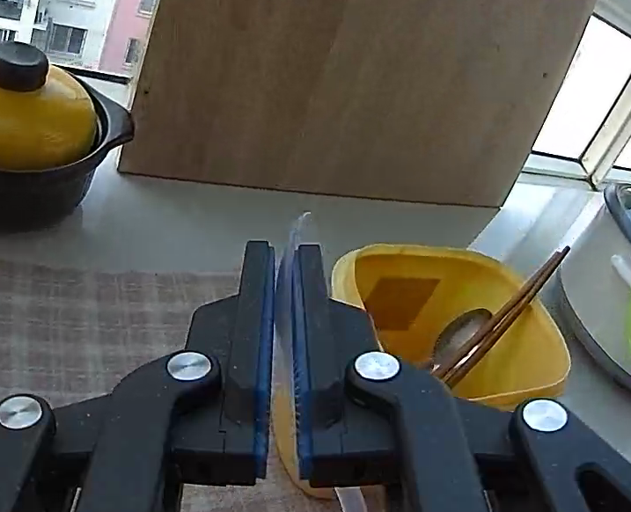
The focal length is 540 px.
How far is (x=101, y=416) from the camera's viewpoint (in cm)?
7.8

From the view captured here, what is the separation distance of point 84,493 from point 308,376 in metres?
0.039

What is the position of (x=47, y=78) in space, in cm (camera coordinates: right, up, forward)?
(-20.5, 12.7, 36.0)

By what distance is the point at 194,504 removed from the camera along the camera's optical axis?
11.57 inches

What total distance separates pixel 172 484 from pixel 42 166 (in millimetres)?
331

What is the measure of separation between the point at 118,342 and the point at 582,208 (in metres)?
0.862

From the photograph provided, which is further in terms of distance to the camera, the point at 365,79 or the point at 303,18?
the point at 365,79

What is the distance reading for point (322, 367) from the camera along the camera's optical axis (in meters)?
0.087

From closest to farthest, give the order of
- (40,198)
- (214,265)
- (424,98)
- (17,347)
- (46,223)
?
(17,347) → (40,198) → (46,223) → (214,265) → (424,98)

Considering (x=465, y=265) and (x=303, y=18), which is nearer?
(x=465, y=265)

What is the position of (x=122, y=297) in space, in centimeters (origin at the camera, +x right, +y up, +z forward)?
(-14.0, -3.5, 38.3)

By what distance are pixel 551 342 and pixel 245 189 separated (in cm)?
34.8

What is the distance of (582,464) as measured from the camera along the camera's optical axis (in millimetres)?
65

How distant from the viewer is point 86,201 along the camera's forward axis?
43.7cm

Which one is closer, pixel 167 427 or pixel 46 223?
pixel 167 427

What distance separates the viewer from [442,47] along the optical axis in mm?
548

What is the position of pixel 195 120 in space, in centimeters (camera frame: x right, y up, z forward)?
(-11.1, 12.4, 48.3)

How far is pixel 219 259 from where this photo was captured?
0.462 meters

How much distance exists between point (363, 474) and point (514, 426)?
0.023 metres

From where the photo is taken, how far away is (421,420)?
0.247ft

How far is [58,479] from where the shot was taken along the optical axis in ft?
0.233

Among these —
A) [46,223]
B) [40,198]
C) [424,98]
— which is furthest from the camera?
[424,98]

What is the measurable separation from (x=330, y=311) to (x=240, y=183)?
1.523 feet
